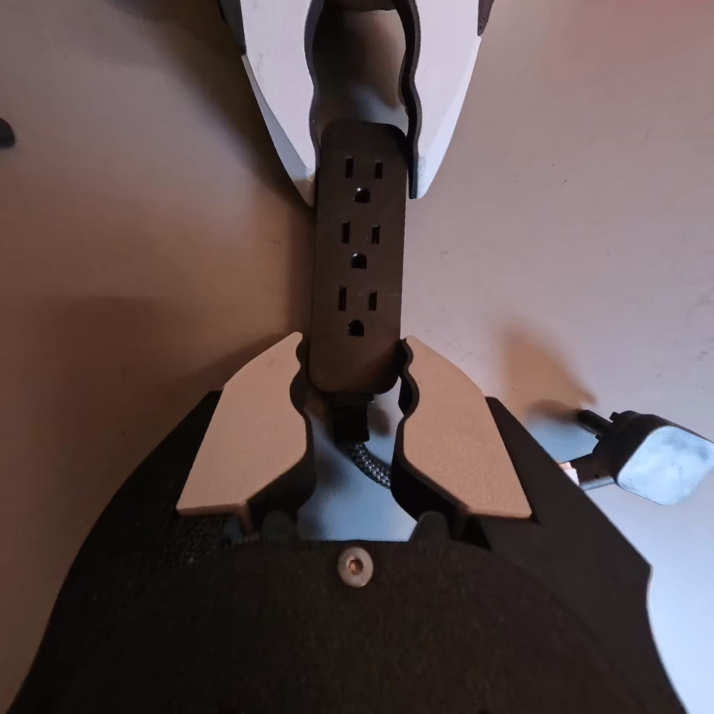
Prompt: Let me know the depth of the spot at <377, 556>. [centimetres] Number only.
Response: 5.1

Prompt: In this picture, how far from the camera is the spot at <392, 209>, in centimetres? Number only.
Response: 13.2

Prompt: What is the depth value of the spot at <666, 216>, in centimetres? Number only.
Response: 18.5

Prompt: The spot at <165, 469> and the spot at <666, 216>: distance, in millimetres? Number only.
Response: 286

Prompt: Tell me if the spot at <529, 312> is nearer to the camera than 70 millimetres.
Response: no

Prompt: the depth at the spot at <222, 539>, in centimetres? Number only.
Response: 5.7

